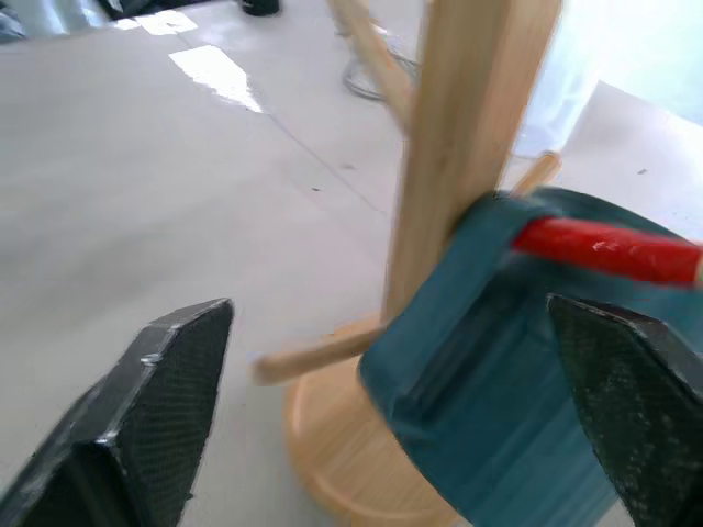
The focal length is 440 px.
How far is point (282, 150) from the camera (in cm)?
41.7
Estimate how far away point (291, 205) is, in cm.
36.5
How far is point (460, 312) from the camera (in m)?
0.124
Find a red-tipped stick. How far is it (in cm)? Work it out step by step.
Location: (604, 246)
Opposite edges: (605, 272), (614, 228)
Size in the image = √((614 − 605)² + (272 − 228)²) = 45 px
True size ≈ 1.0 cm
Depth = focal length × true size ÷ size in the image = 440 × 1.0 ÷ 45 = 9.8 cm
